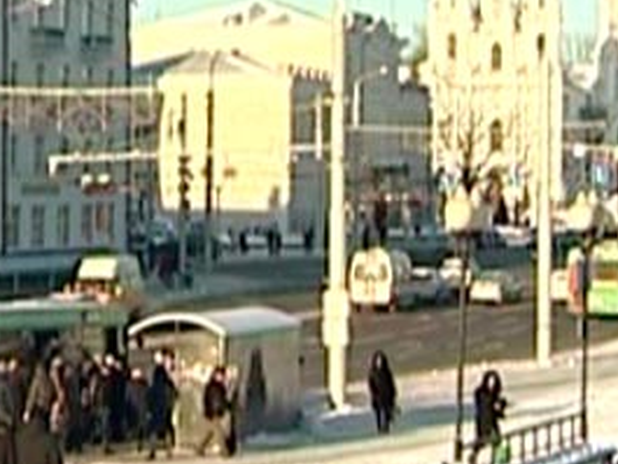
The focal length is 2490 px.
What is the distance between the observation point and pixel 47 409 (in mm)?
28071

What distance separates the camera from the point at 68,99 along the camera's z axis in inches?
1911

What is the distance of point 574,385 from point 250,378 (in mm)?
13251

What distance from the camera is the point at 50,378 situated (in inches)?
1260

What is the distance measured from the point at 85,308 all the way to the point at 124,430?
426cm

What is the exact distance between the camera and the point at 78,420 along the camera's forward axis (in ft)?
113

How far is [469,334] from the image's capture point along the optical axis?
2691 inches

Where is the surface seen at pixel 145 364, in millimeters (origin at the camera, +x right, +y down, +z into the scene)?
(-2335, 1902, 35565)

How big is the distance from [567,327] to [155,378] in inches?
1501

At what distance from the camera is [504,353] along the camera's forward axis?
61.0 m

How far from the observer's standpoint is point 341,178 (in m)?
43.3

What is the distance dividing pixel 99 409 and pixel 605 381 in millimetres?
18352

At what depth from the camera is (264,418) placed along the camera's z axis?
37.1 m

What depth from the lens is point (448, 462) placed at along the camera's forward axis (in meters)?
31.6

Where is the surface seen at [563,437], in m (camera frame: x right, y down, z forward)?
(3.62, 2.93, 35.75)

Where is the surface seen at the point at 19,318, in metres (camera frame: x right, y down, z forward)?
(-4.28, 1.27, 36.71)
